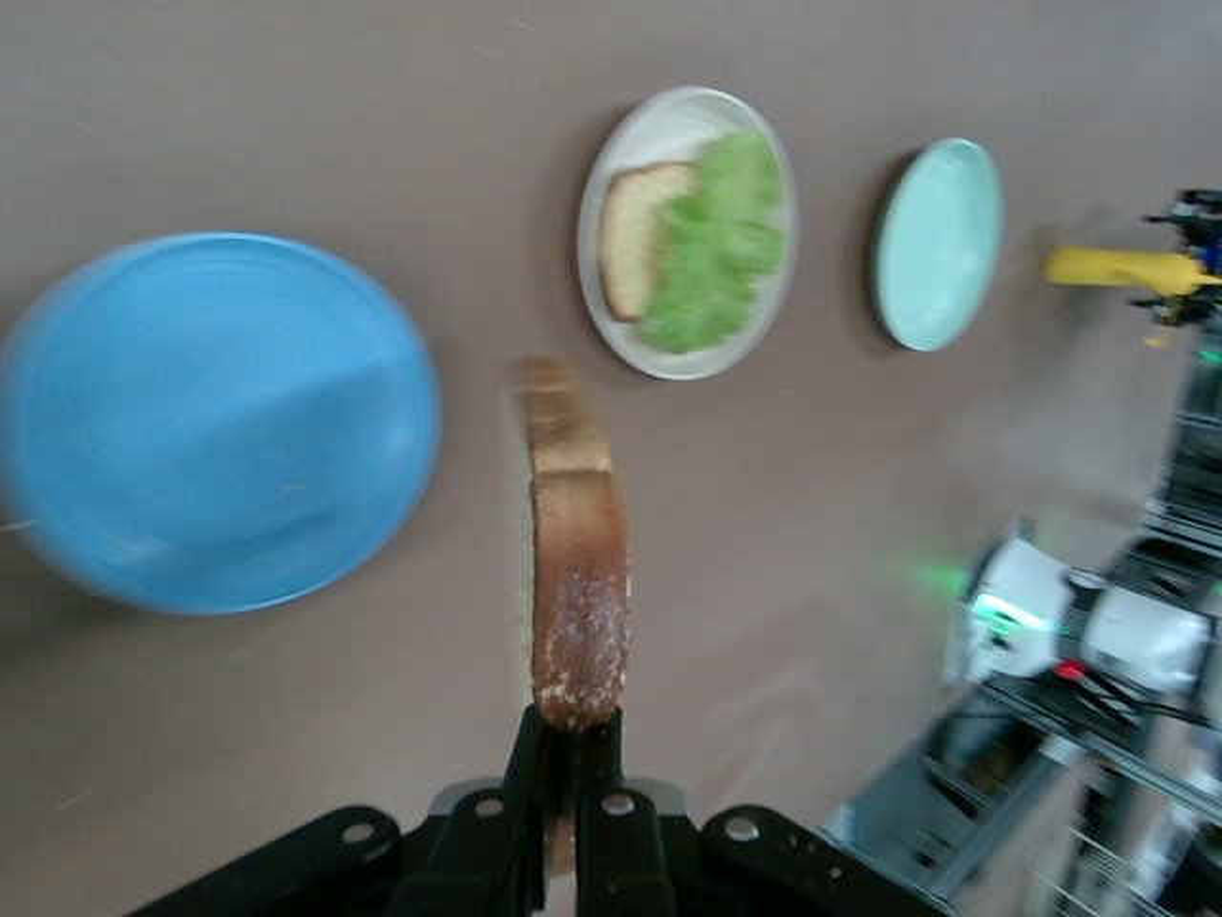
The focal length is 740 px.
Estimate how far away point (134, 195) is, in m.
0.343
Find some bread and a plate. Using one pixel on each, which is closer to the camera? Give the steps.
Bread: pixel (631, 228), depth: about 50.0 cm
Plate: pixel (222, 415), depth: about 38.9 cm
Comparison: 38.9 < 50.0
Closer: plate
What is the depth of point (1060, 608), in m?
1.015
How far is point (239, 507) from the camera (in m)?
0.406
